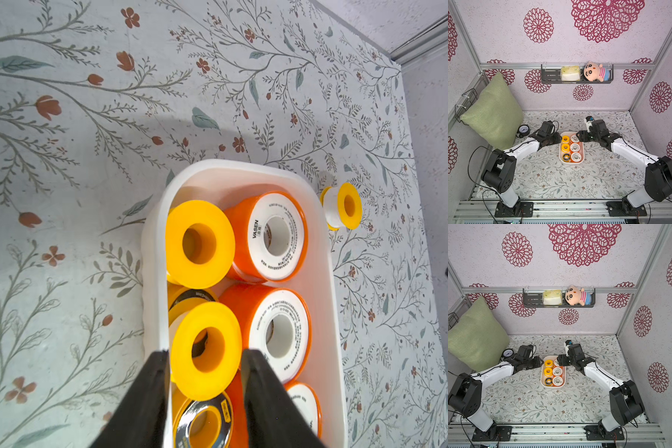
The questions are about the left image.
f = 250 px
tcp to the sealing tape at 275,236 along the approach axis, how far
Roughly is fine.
13 centimetres.
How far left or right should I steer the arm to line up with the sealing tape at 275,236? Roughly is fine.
Right 6 centimetres.
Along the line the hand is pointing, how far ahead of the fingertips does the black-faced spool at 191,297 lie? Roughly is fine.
8 centimetres.
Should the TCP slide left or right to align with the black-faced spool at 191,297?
Left.
